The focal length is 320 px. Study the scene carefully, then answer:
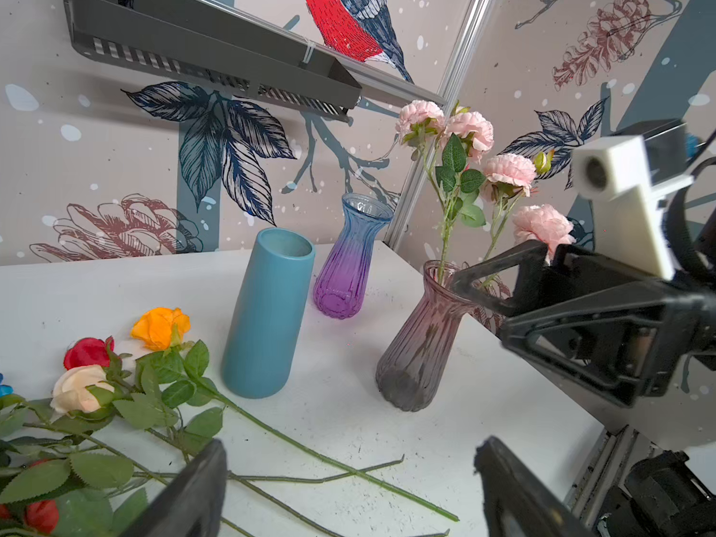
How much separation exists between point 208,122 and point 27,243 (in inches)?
13.86

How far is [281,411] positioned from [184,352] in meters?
0.165

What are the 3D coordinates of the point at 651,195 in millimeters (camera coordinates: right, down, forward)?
(167, -39, 187)

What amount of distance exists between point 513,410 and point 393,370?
0.270 m

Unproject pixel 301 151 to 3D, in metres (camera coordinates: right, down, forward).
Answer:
(-0.134, -0.257, 0.755)

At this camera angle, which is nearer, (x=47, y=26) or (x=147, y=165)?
(x=47, y=26)

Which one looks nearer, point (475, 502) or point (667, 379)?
point (667, 379)

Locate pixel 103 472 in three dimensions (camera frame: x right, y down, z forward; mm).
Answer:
(-225, 169, 281)

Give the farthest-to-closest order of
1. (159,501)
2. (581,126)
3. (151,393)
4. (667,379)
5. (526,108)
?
(526,108), (581,126), (151,393), (667,379), (159,501)

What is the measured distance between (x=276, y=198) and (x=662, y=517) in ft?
2.611

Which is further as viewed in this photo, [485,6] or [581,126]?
[485,6]

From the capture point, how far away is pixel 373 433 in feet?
1.538

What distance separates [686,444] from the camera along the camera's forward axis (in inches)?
24.24

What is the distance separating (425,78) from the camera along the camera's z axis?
2.792 feet

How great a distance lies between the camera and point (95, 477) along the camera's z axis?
0.912 ft

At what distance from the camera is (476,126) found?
458mm

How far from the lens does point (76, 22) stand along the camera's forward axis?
0.331m

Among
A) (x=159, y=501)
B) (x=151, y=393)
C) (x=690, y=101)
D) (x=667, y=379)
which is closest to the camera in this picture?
(x=159, y=501)

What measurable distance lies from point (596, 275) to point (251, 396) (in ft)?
1.351

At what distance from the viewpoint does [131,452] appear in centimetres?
34.9

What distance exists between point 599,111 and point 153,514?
0.852 m

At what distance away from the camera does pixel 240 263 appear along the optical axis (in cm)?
71.1

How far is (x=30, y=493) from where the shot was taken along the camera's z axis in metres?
0.244
